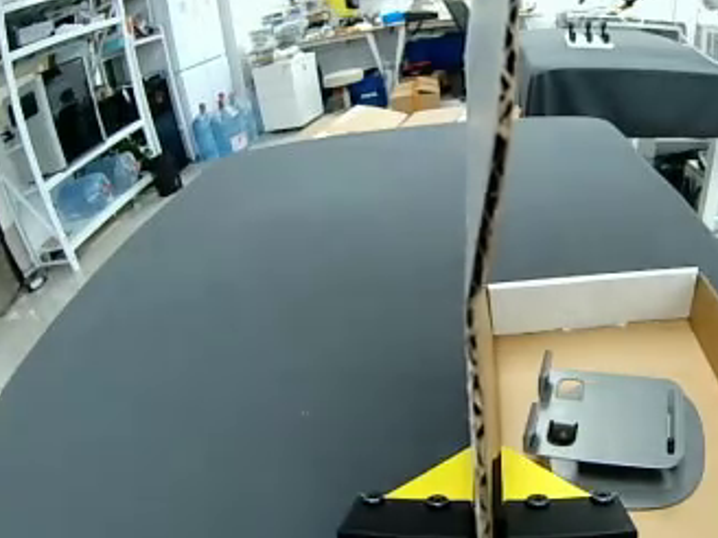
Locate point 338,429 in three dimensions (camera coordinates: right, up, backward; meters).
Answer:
(-0.015, -0.090, -0.252)

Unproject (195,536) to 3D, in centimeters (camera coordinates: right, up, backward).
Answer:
(-9.8, -13.9, -21.0)

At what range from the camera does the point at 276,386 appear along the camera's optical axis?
294mm

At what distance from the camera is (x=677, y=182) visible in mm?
1496

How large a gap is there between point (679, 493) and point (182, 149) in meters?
4.25

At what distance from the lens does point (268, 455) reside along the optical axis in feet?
0.81

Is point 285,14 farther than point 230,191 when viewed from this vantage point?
Yes

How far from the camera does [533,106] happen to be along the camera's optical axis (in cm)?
110.0

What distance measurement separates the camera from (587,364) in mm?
240

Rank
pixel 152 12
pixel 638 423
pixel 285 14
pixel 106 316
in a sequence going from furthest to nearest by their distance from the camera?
pixel 285 14
pixel 152 12
pixel 106 316
pixel 638 423

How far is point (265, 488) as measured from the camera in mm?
228

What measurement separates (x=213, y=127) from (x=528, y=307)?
383.6 centimetres

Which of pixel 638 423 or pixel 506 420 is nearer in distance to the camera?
pixel 638 423

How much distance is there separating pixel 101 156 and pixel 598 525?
374.2cm

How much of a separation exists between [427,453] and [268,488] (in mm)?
90

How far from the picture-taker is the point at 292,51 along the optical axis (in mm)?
3840

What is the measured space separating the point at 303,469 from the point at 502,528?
0.596ft

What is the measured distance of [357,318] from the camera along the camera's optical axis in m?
0.33

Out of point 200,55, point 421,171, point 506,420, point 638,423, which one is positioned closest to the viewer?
point 638,423

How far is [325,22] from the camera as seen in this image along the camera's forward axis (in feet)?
14.45

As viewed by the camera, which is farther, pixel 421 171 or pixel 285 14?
pixel 285 14

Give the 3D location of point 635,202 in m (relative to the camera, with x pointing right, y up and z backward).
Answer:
(0.263, 0.068, -0.385)

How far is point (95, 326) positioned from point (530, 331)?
412mm
